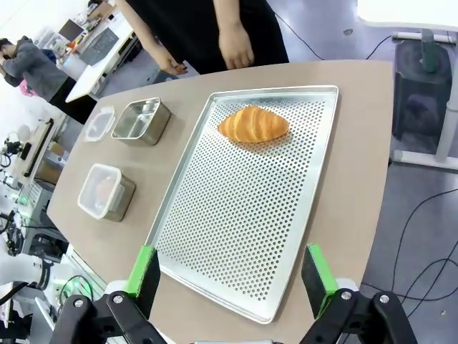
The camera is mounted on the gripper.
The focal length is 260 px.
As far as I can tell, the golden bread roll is 0.441 m from the camera.
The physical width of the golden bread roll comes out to 0.069 m.
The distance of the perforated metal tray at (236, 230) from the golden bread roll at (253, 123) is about 0.184 m.
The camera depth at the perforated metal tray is 0.422 m.
